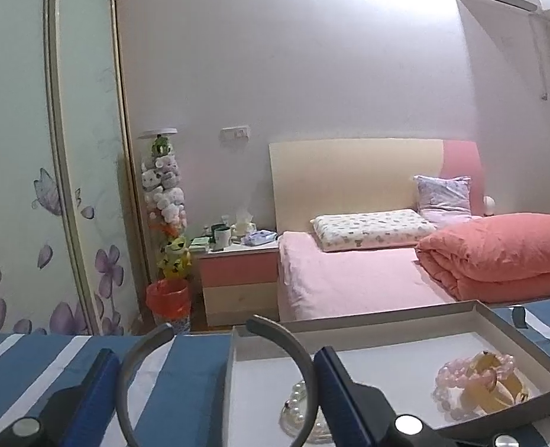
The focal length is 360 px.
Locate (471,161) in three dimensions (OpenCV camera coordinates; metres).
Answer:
(1.357, -0.450, 2.221)

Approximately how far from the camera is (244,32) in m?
2.109

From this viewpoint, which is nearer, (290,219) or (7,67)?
(7,67)

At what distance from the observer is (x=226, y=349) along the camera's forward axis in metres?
0.416

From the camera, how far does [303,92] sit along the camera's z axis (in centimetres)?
219.0

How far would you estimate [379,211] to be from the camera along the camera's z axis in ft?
7.357

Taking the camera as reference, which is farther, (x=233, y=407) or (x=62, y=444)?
(x=233, y=407)

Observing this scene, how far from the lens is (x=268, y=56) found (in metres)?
2.143

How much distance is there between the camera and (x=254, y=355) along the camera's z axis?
39.0 centimetres

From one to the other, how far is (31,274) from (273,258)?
1239 millimetres

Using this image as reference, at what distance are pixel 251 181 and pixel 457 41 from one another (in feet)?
6.107

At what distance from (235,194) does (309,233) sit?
0.518 metres

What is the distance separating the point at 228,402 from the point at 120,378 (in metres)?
0.197

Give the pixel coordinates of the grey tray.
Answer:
[538,353]

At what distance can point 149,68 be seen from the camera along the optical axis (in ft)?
6.915

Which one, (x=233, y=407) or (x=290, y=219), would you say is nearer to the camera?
(x=233, y=407)

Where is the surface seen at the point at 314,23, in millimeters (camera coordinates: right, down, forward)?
(299, -1311, 2121)

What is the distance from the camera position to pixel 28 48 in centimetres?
108.3

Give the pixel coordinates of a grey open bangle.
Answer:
(161,446)
